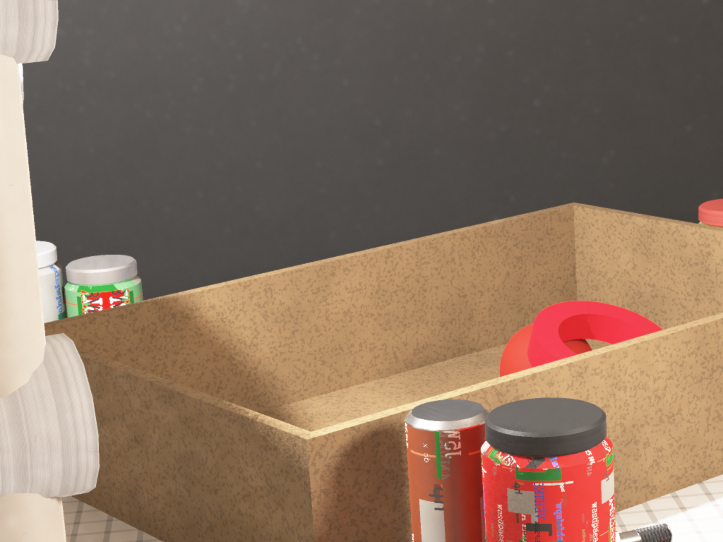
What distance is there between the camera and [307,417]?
1.636 metres

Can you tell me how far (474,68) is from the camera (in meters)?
2.024

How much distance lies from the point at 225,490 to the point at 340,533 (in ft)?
0.341

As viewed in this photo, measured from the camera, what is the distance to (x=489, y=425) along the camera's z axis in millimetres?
1135

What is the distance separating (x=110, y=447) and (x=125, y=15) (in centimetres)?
69.4

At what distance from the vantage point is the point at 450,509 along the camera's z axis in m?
1.182

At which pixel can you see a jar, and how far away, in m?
(548,473), 1.111 m

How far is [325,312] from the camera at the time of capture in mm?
1686

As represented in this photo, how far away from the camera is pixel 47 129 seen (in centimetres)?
201.0

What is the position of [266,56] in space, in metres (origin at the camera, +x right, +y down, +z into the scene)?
(-0.099, -0.223, 2.008)

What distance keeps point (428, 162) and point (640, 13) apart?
0.885 ft

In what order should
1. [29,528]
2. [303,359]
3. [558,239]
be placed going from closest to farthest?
1. [29,528]
2. [303,359]
3. [558,239]

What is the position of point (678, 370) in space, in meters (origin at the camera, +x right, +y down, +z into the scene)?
(0.229, 0.072, 1.397)

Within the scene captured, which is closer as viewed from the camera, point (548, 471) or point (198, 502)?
point (548, 471)

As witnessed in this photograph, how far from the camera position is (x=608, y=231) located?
181.3 cm

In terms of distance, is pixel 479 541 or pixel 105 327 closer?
pixel 479 541

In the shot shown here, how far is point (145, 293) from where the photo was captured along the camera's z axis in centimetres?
205.6

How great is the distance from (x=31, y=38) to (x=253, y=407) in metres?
0.675
